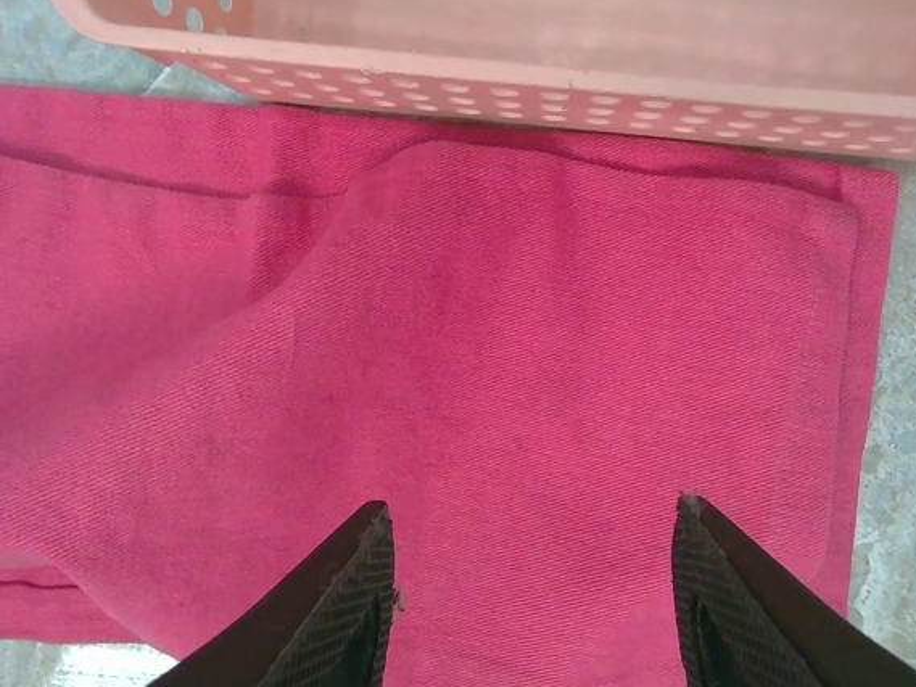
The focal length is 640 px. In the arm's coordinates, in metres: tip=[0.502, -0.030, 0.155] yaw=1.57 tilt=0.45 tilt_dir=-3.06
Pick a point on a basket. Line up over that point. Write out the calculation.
Basket: at (834, 34)
Where the gripper would land: (544, 392)
Gap right in the image ≈ 0.107 m
Gap up in the image ≈ 0.132 m
Image right, in the arm's axes = (cos(yaw), sin(yaw)) = (cos(1.57), sin(1.57)) = (0.001, 1.000)
Image up, in the arm's axes = (-sin(yaw), cos(yaw)) = (-1.000, 0.001)
Move = gap right × image right + gap up × image up = 0.107 × (0.001, 1.000) + 0.132 × (-1.000, 0.001) = (-0.132, 0.107) m
Target = tip + move = (0.502, -0.030) + (-0.132, 0.107) = (0.370, 0.077) m
Length of the move = √((-0.132)² + 0.107²) = 0.170 m
Lined up already (within 0.02 m)? 0.170 ≥ 0.02, so no
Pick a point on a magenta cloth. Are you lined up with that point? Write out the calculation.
Magenta cloth: at (280, 317)
Where the gripper would land: (544, 392)
Gap right in the image ≈ -0.085 m
Gap up in the image ≈ 0.030 m
Image right, in the arm's axes = (cos(yaw), sin(yaw)) = (cos(1.57), sin(1.57)) = (0.001, 1.000)
Image up, in the arm's axes = (-sin(yaw), cos(yaw)) = (-1.000, 0.001)
Move = gap right × image right + gap up × image up = -0.085 × (0.001, 1.000) + 0.030 × (-1.000, 0.001) = (-0.030, -0.085) m
Target = tip + move = (0.502, -0.030) + (-0.030, -0.085) = (0.472, -0.115) m
Length of the move = √((-0.030)² + (-0.085)²) = 0.090 m
Lined up (within 0.02 m)? 0.090 ≥ 0.02, so no
